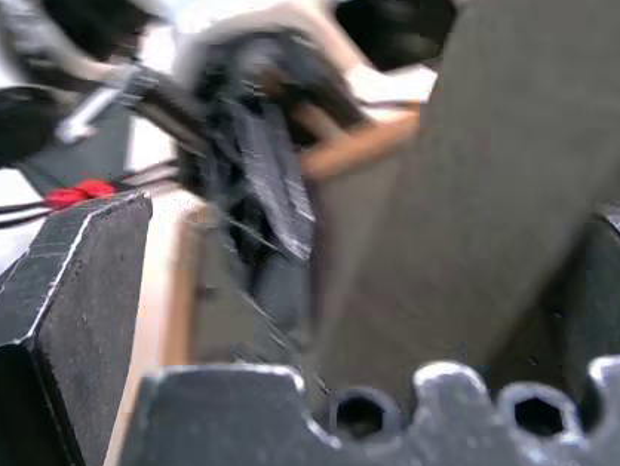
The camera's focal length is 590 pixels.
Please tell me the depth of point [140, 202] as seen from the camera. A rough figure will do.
10 cm.
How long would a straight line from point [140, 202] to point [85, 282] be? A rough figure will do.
3 cm.
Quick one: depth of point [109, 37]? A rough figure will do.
27 cm.
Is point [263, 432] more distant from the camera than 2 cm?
Yes.
